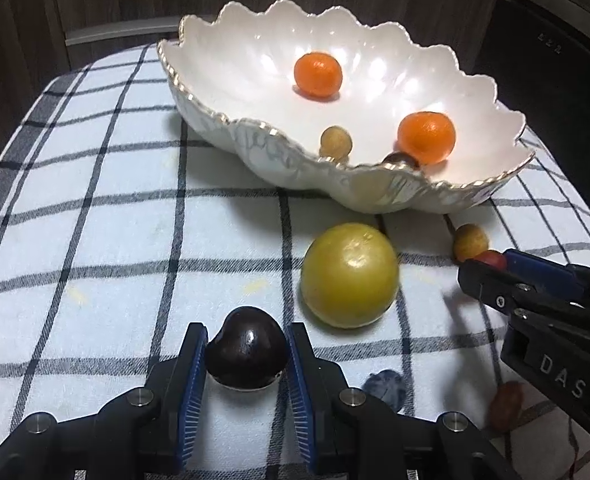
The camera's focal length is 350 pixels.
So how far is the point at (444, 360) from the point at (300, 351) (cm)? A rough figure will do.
approx. 10cm

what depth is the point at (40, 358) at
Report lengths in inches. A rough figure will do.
approx. 5in

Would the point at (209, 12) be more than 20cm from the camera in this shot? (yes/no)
yes

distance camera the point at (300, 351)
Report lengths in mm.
approx. 100mm

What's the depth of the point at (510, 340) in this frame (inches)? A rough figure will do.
approx. 4in

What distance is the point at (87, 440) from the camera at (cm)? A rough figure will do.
approx. 6cm

